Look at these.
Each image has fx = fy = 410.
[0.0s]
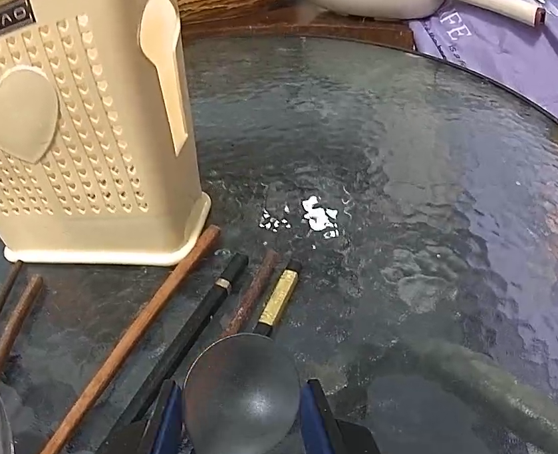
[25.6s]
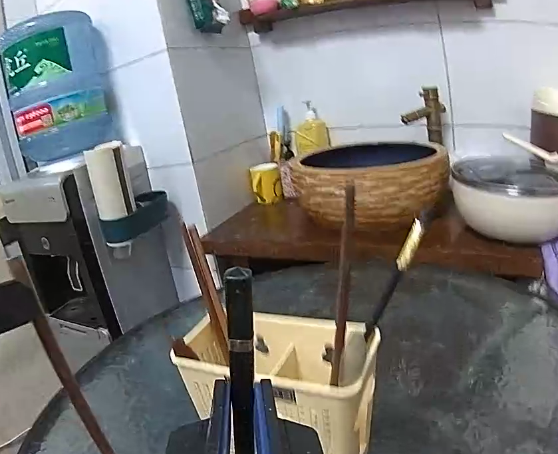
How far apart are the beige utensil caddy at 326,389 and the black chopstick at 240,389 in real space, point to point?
142 mm
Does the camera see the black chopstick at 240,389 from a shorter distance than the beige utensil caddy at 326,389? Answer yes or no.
yes
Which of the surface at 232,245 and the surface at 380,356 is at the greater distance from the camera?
the surface at 232,245
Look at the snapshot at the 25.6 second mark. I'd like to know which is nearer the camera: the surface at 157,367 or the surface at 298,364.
the surface at 298,364
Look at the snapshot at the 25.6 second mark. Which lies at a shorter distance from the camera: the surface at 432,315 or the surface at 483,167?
the surface at 432,315
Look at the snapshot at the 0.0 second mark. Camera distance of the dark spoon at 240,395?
116 mm
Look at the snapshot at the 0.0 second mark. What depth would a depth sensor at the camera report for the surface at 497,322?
175 mm
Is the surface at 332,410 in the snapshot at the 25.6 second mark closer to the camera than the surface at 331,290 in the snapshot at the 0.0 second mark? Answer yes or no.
no
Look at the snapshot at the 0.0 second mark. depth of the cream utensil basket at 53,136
162 mm
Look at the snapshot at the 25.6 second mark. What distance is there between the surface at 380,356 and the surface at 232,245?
553 mm
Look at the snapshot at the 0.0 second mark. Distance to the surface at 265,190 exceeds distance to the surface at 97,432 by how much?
122 mm
